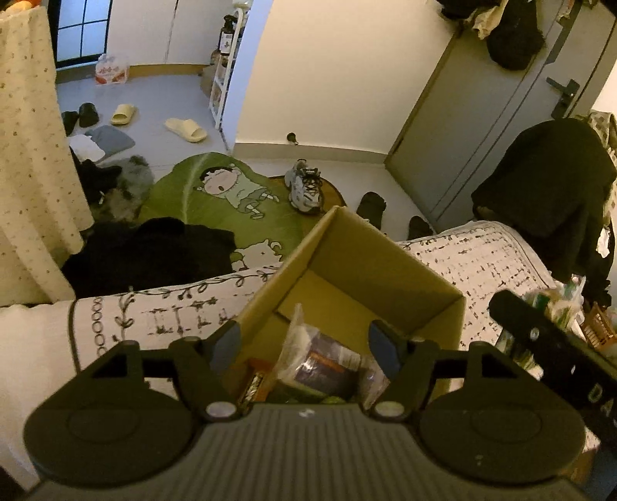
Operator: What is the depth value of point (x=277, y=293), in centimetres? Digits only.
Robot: 23.7
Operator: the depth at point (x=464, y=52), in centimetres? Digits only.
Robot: 100.8
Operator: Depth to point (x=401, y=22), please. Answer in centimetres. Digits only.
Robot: 91.3
